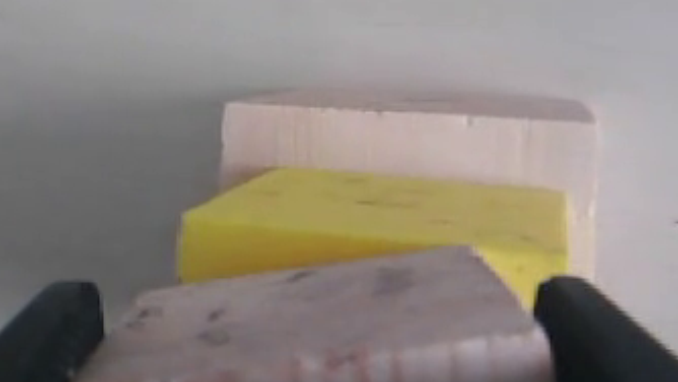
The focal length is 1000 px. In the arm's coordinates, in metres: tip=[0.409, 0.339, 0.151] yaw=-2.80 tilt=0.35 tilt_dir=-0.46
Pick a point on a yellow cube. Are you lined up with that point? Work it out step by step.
Yellow cube: pixel (293, 218)
Spot straight below the gripper: (318, 356)
Offset right in the image ≈ -0.014 m
Offset up in the image ≈ 0.006 m
Image right, in the arm's axes = (cos(yaw), sin(yaw)) = (cos(-2.80), sin(-2.80)) = (-0.942, -0.335)
Image up, in the arm's axes = (-sin(yaw), cos(yaw)) = (0.335, -0.942)
Move = offset right × image right + offset up × image up = -0.014 × (-0.942, -0.335) + 0.006 × (0.335, -0.942) = (0.015, -0.001) m
Target = tip + move = (0.409, 0.339) + (0.015, -0.001) = (0.424, 0.338) m
Distance to move = √(0.015² + (-0.001)²) = 0.015 m
Lined up (within 0.02 m)? 0.015 < 0.02, so yes
